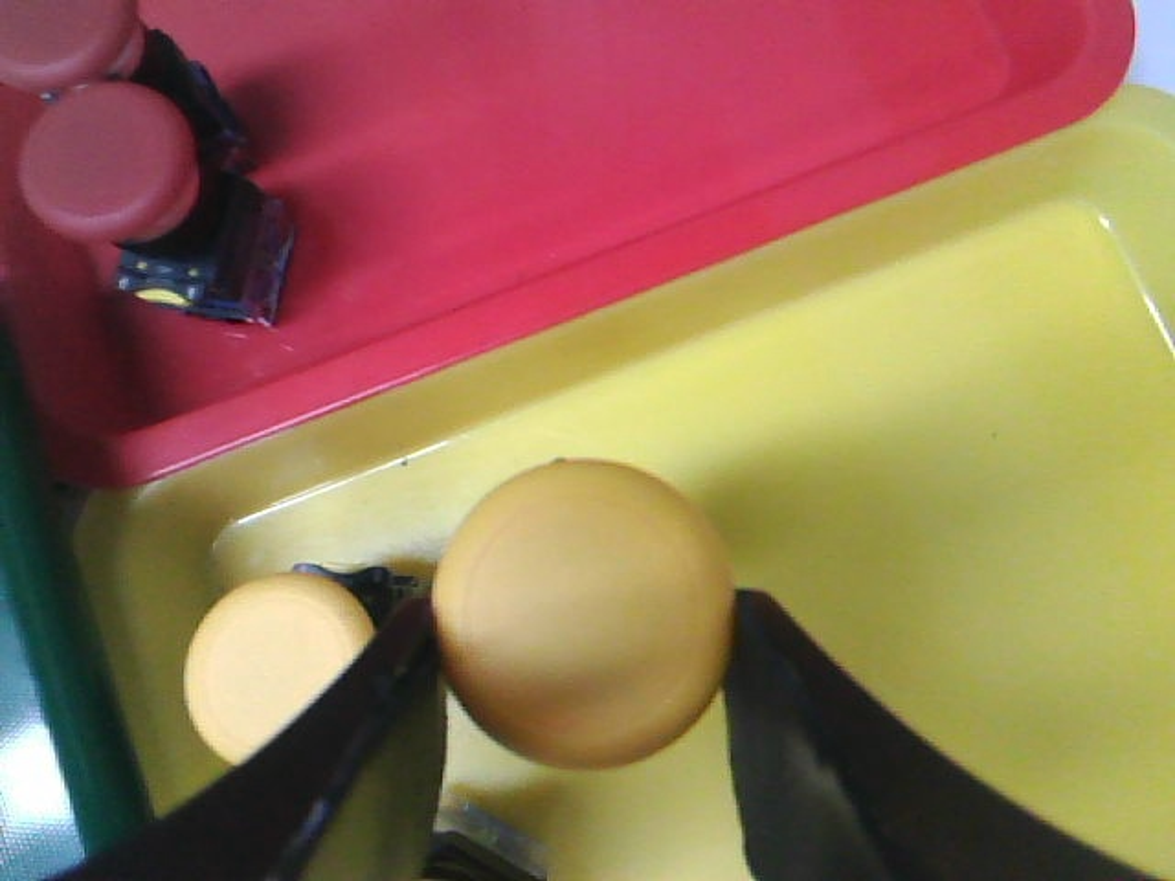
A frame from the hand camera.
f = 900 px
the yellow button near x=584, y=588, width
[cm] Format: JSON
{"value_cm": 3.6}
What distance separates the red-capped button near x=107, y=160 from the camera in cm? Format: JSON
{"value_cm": 19.9}
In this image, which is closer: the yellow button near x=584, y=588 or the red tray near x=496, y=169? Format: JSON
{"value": "yellow button"}
